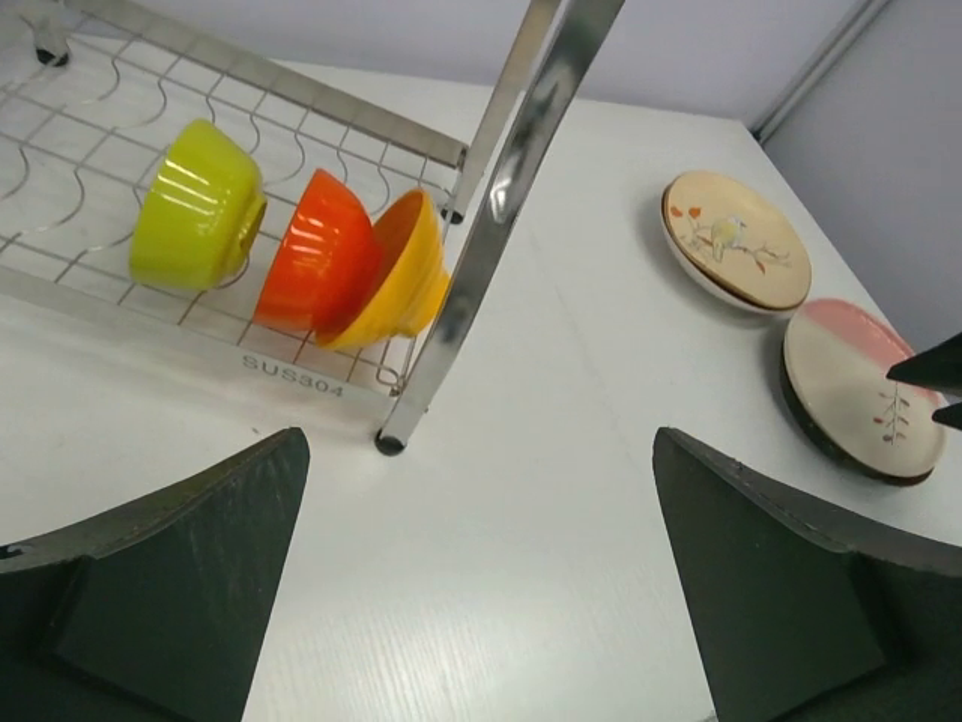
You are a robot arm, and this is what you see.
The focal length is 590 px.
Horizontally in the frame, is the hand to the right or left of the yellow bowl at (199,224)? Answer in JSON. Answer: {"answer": "right"}
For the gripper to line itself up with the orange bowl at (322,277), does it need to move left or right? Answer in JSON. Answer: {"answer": "left"}
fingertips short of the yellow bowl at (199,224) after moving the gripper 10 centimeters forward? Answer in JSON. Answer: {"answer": true}
